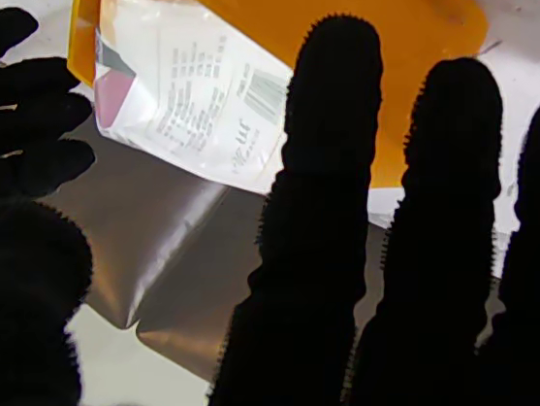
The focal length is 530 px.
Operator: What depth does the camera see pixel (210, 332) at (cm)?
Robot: 48.5 cm
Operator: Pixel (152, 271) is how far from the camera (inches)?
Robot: 20.8 in
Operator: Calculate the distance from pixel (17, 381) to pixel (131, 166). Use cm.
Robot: 52.5 cm
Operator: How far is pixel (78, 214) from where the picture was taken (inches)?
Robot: 23.0 in
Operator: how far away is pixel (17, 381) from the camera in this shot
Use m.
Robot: 0.088 m
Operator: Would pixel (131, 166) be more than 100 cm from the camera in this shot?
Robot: No
